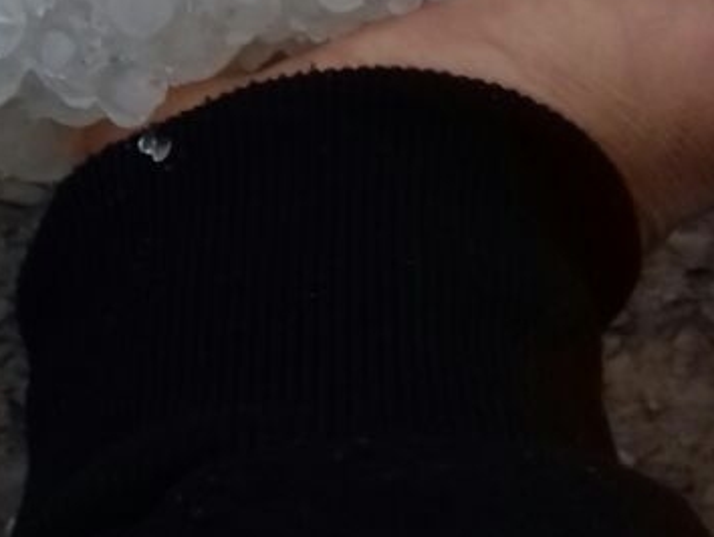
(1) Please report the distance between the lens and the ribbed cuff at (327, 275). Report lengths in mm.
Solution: 471mm
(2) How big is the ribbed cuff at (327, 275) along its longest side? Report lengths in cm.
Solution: 8.5cm
